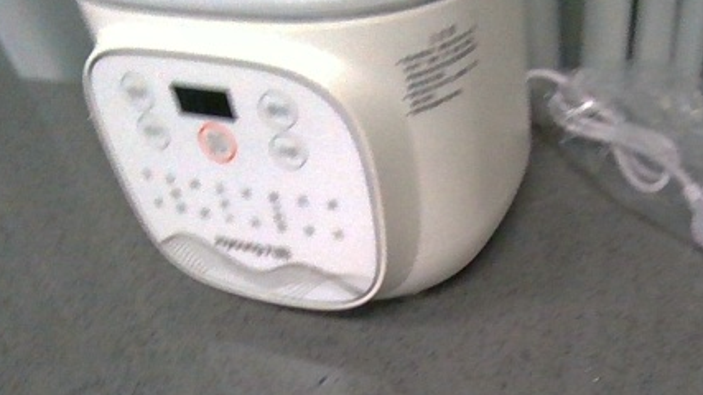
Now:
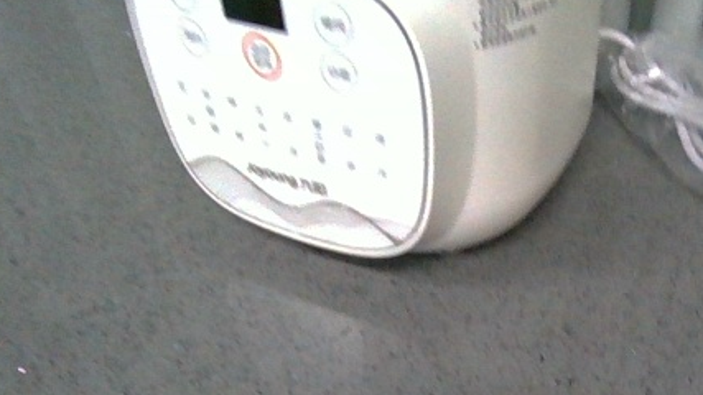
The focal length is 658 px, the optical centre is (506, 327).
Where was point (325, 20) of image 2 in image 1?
[271, 107]
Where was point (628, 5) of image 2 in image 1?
[557, 43]
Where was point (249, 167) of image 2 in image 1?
[216, 240]
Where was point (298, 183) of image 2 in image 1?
[263, 250]
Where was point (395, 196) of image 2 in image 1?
[353, 254]
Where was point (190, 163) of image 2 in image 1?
[160, 241]
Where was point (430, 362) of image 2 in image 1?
out of view
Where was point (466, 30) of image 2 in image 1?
[398, 102]
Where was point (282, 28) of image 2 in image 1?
[232, 118]
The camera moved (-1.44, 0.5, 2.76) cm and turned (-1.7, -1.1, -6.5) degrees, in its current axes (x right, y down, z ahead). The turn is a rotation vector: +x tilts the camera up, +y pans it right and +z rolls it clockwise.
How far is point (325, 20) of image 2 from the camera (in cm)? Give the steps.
Match in image 1: (271, 107)
Lens distortion: small
With the camera's turn undone = (271, 107) rotated by (1.7, 1.1, 6.5) degrees = (310, 62)
Disparity in y = 62 - 20 = 42 px
Pixels from centre = 62 - 327 = -265 px
Depth = (focal length × move down - pixels from centre × move ahead) / disparity = (658 × 0.5 - (-265) × 2.76) / 42 = (329 - (-731.4)) / 42 = 1060.4 / 42 = 25.2 cm
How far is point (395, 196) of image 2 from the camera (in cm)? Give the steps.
Match in image 1: (353, 254)
Lens distortion: small
With the camera's turn undone = (353, 254) rotated by (1.7, 1.1, 6.5) degrees = (376, 218)
Disparity in y = 218 - 196 = 22 px
Pixels from centre = 218 - 327 = -109 px
Depth = (focal length × move down - pixels from centre × move ahead) / disparity = (658 × 0.5 - (-109) × 2.76) / 22 = (329 - (-300.84)) / 22 = 629.84 / 22 = 28.6 cm
